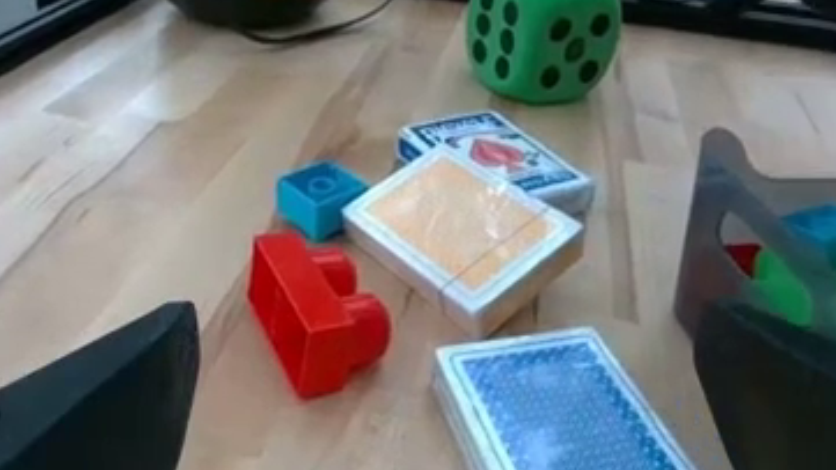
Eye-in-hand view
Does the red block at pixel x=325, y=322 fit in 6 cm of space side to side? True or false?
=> true
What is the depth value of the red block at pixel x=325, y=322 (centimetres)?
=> 27.2
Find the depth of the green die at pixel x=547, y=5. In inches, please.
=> 19.0
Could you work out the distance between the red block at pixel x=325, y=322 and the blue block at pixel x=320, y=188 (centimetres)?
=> 11.4
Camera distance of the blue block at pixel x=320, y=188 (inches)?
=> 14.7
